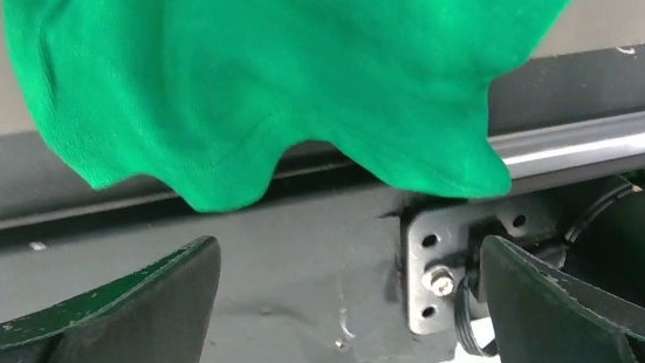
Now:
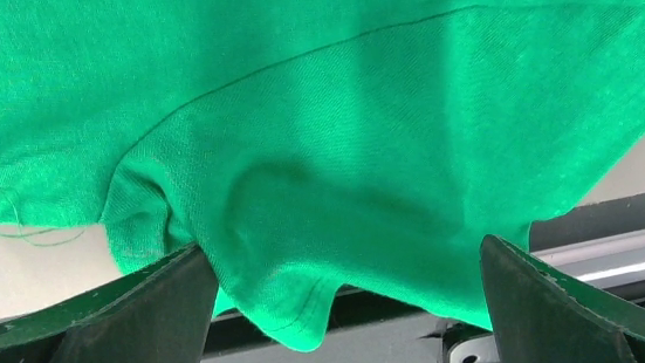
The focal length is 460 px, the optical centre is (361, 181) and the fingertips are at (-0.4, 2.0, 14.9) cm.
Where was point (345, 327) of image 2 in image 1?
[294, 197]
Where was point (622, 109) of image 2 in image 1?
out of view
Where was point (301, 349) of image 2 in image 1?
[237, 201]
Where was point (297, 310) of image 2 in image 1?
[235, 141]
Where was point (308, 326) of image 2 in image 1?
[247, 166]
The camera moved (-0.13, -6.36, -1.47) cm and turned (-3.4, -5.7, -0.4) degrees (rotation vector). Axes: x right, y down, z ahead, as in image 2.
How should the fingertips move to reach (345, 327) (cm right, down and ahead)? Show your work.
Same point in image 1: (294, 197)
Lens distortion: small
With the camera's turn undone = (294, 197) rotated by (3.4, 5.7, 0.4) degrees = (340, 169)
Shift in y = 169 − 327 = -158 px
Pixels from centre = 169 − 181 = -12 px
Depth = (focal length × move down − pixels from centre × move ahead) / shift = (460 × (-6.36) − (-12) × (-1.47)) / (-158) = (-2925.6 − 17.64) / (-158) = -2943.24 / (-158) = 18.6 cm
Right of the camera = (x − centre x) × depth / focal length = (345 − 361) × 18.6 / 460 = -0.6 cm
Down from the camera = (y − centre y) × depth / focal length = (327 − 181) × 18.6 / 460 = 5.9 cm
From the fingertips = (right, down, depth) − fingertips = (-0.6, 5.9, 18.6) − (-0.4, 2.0, 14.9) = (-0.2, 3.9, 3.7) cm
Between the fingers? no
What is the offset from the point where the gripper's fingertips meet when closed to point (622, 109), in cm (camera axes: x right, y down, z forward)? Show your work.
Same point in image 1: out of view, so can't triangulate
Depth by eye ≈ 14.4 cm
Right of the camera = (x − centre x) × depth / focal length = (622 − 361) × 14.4 / 460 = 8.2 cm
Down from the camera = (y − centre y) × depth / focal length = (109 − 181) × 14.4 / 460 = -2.3 cm
From the fingertips = (right, down, depth) − fingertips = (8.2, -2.3, 14.4) − (-0.4, 2.0, 14.9) = (8.6, -4.3, -0.5) cm
Between the fingers? no
